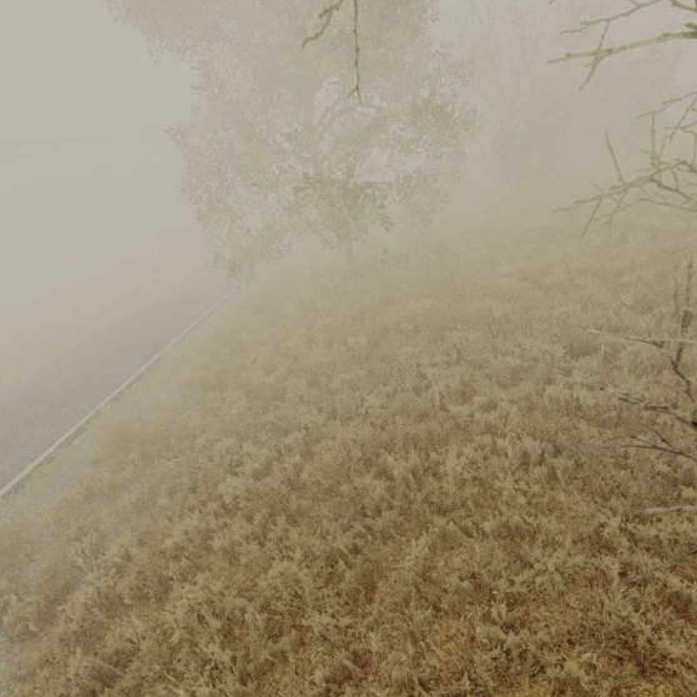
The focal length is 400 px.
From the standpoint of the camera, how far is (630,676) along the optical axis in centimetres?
308

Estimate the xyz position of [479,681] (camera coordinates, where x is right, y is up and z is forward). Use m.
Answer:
(1.03, -2.62, 3.06)

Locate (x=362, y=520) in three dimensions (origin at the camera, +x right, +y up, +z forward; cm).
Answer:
(18, -226, 514)

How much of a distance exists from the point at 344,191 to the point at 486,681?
1124 cm

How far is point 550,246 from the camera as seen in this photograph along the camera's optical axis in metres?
11.8

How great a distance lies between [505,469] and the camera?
193 inches

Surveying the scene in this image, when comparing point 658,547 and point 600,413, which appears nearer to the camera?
point 658,547

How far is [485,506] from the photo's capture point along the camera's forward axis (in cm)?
486

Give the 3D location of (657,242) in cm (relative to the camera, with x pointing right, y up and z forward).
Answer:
(679, 231, 901)

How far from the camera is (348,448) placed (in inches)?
235

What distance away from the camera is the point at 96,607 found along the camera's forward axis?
193 inches

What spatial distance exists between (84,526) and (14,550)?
104 cm

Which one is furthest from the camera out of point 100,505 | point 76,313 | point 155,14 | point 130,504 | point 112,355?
point 76,313

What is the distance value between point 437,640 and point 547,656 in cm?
103

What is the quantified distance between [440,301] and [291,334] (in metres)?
4.25

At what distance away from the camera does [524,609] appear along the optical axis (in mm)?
3716

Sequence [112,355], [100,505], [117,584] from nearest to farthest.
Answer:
[117,584] < [100,505] < [112,355]

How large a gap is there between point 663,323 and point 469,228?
416 inches

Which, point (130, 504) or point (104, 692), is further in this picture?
point (130, 504)

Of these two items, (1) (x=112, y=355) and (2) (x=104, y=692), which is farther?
(1) (x=112, y=355)
